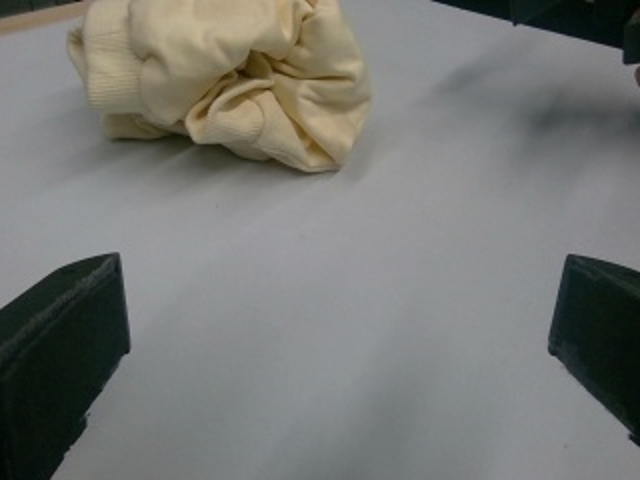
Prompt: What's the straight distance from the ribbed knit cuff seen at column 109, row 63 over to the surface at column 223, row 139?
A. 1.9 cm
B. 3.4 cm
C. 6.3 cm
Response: C. 6.3 cm

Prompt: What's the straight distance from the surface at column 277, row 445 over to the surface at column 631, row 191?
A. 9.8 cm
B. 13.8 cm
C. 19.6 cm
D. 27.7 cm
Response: D. 27.7 cm

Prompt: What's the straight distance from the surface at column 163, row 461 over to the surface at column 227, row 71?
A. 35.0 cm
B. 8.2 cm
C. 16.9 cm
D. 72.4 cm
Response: C. 16.9 cm

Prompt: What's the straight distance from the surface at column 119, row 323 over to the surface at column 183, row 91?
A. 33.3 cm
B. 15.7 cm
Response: B. 15.7 cm

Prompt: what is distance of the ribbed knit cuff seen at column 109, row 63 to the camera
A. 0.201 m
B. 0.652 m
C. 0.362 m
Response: A. 0.201 m

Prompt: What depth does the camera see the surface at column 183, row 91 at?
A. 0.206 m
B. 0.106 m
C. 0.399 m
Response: A. 0.206 m

